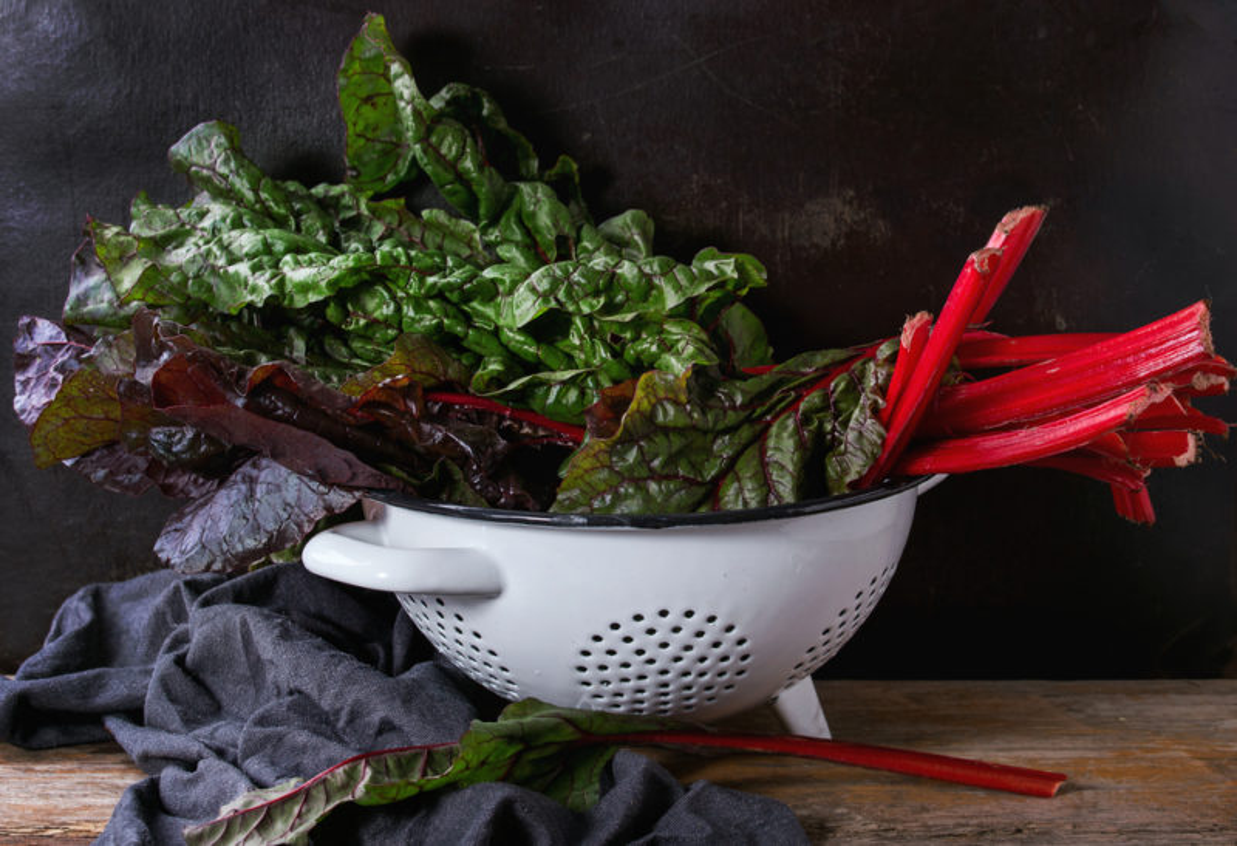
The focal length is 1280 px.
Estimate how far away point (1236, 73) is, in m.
0.711
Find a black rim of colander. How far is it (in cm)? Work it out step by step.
Position in the image: (651, 518)
Edges: (368, 495), (930, 477)
Size in pixels = sqrt((930 - 368)**2 + (495 - 477)**2) = 562 px
Real size ~ 22.4 cm
Depth = focal length * real size / size in pixels = 1280 * 22.4 / 562 = 51.0 cm
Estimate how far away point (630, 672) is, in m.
0.541
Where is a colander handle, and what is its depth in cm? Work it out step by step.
Position in the image: (399, 563)
Edges: (303, 549), (501, 580)
Size in pixels = sqrt((501 - 303)**2 + (580 - 549)**2) = 200 px
Real size ~ 8.2 cm
Depth = focal length * real size / size in pixels = 1280 * 8.2 / 200 = 52.5 cm
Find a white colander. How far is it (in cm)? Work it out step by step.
Position in the image: (633, 597)
Edges: (303, 560), (874, 602)
Size in pixels = sqrt((874 - 303)**2 + (602 - 560)**2) = 573 px
Real size ~ 23.7 cm
Depth = focal length * real size / size in pixels = 1280 * 23.7 / 573 = 52.9 cm
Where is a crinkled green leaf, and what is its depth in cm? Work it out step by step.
Position in the image: (735, 438)
Edges: (562, 484), (877, 401)
Size in pixels = sqrt((877 - 562)**2 + (484 - 401)**2) = 326 px
Real size ~ 13.6 cm
Depth = focal length * real size / size in pixels = 1280 * 13.6 / 326 = 53.4 cm
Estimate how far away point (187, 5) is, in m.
0.702
